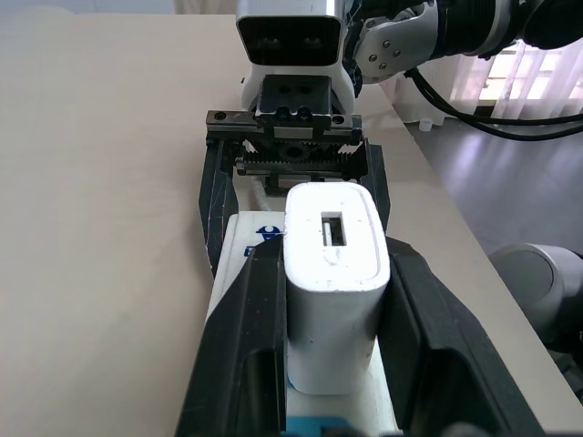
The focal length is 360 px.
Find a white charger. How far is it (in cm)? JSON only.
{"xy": [337, 263], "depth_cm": 7.5}
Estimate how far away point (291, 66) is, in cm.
16.2
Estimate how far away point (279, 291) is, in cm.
6.7
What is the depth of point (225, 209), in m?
0.159
